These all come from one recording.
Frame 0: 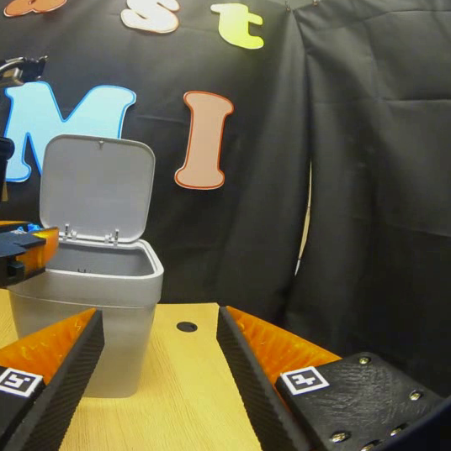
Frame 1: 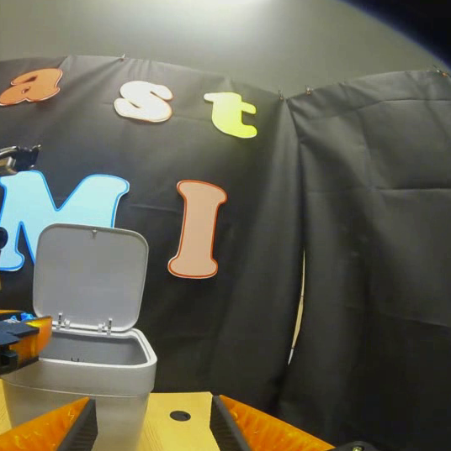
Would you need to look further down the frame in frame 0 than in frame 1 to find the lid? No.
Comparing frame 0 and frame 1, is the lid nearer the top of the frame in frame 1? No.
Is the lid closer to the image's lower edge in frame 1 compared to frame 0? Yes.
